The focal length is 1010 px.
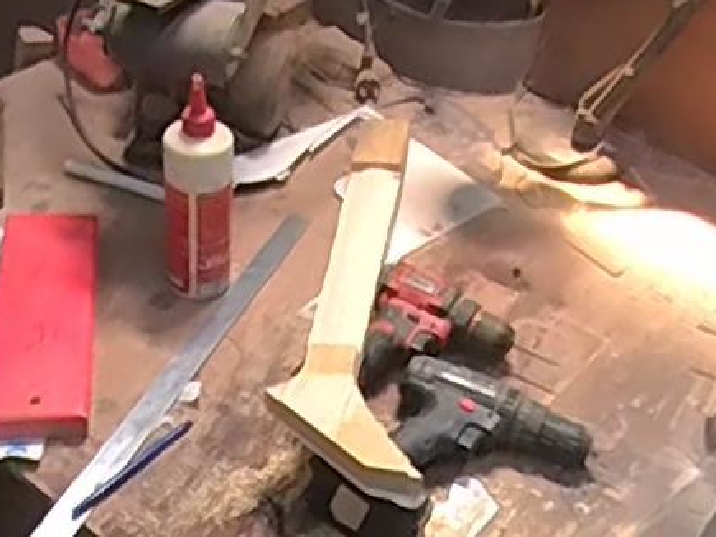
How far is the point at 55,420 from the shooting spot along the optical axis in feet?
2.898

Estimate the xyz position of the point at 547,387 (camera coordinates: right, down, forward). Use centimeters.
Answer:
(18.5, 11.7, 98.9)

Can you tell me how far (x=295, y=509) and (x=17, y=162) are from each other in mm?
530

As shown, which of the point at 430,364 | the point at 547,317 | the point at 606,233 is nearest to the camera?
the point at 430,364

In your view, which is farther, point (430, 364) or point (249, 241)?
point (249, 241)

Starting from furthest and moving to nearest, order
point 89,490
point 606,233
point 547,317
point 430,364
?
point 606,233
point 547,317
point 430,364
point 89,490

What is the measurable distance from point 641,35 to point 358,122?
352 mm

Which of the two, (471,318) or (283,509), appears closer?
(283,509)

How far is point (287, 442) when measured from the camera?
2.977 ft

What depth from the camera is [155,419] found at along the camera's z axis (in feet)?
2.983

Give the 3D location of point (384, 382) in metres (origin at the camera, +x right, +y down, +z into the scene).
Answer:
(0.025, 0.109, 0.961)

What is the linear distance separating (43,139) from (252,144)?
25.3 cm

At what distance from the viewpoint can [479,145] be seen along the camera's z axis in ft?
4.224

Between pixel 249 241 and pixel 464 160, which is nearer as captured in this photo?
pixel 249 241

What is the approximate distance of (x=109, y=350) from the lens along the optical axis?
958 millimetres

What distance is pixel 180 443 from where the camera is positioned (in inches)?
35.20

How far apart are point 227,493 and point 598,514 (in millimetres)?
323

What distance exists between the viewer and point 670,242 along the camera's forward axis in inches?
46.70

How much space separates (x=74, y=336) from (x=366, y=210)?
13.65 inches

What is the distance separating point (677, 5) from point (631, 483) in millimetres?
537

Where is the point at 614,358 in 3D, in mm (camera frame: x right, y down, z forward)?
(261, 91, 1030)

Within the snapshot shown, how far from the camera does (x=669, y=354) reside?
103.6cm

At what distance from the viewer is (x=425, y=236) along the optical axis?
1.145m
